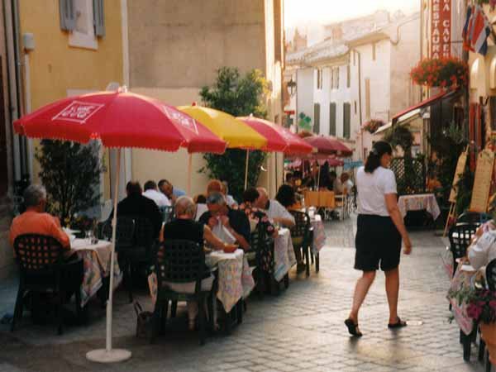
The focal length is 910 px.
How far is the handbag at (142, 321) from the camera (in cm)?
921.1
